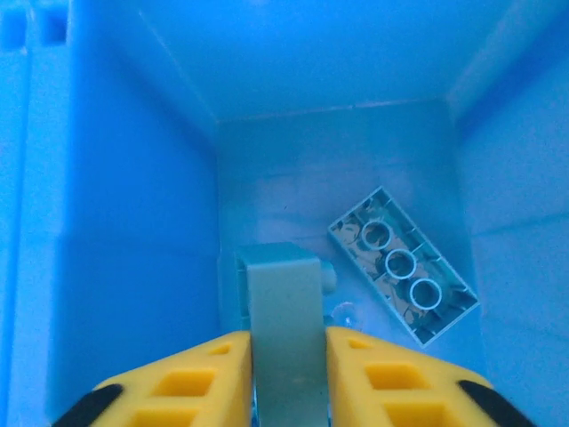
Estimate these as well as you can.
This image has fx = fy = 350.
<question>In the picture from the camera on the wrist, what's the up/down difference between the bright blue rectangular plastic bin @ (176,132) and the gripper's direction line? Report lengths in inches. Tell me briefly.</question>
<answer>1.7 inches up in the tool frame.</answer>
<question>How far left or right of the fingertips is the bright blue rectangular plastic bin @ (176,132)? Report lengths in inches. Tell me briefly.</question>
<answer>Roughly 1.7 inches left.</answer>
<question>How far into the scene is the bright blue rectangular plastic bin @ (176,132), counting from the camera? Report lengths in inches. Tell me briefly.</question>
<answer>Looks like 5.4 inches.</answer>
